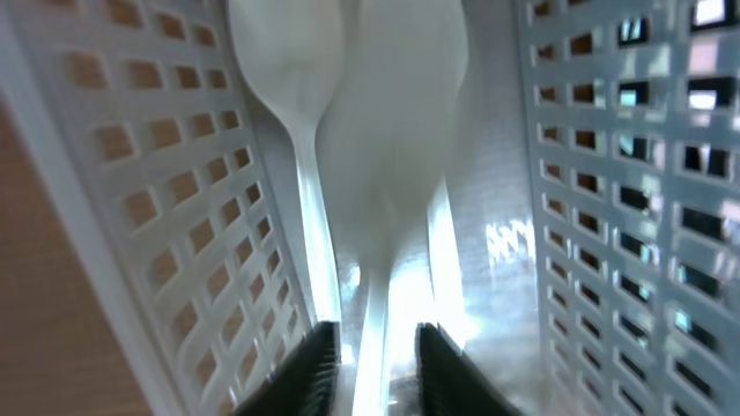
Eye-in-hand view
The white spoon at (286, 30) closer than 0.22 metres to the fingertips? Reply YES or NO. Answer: YES
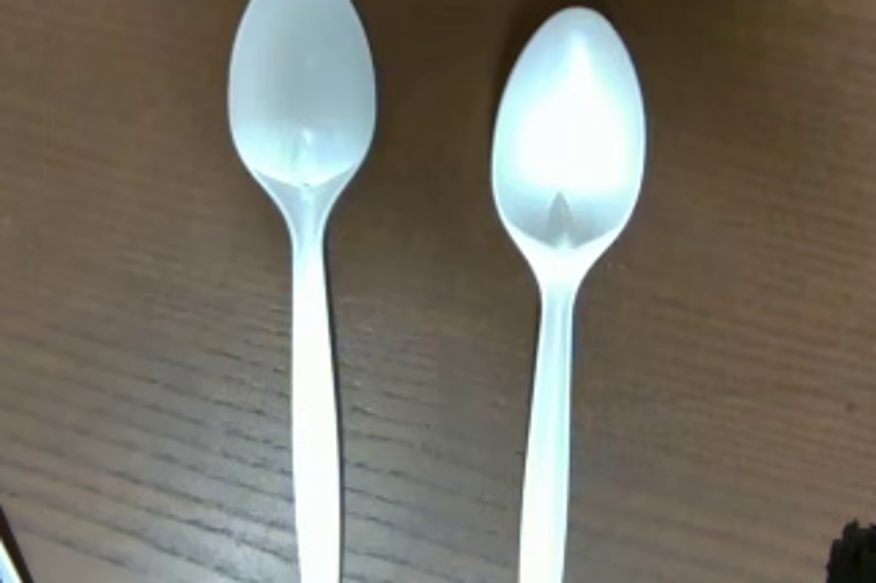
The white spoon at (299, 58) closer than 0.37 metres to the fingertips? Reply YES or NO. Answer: YES
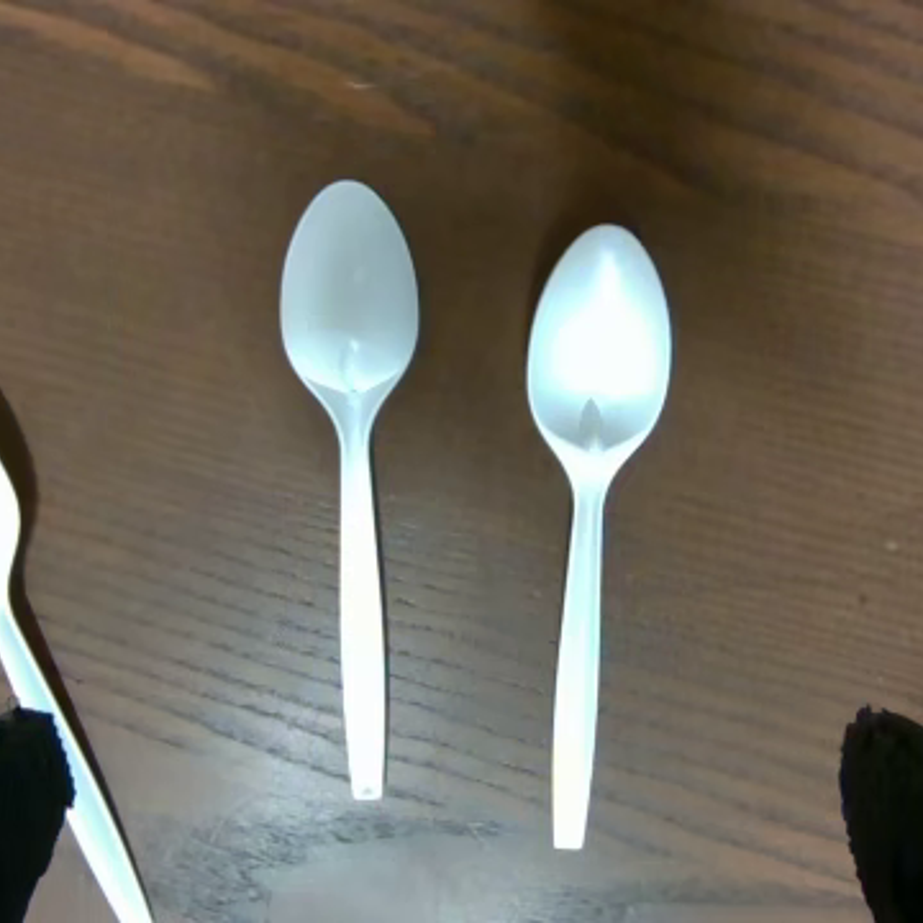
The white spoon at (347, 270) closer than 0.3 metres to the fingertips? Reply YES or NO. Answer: YES
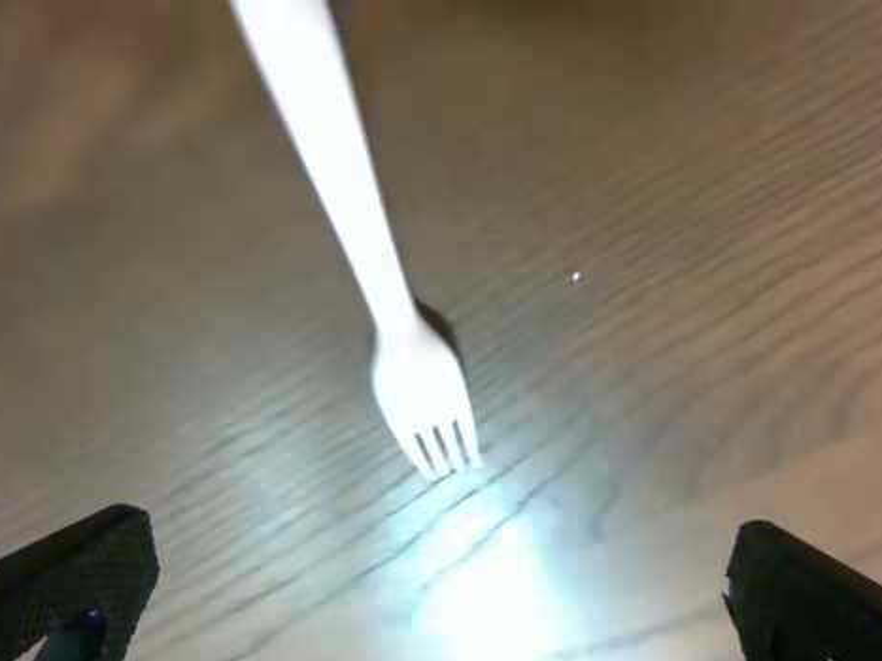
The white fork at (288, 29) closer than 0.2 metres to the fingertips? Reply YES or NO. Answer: YES
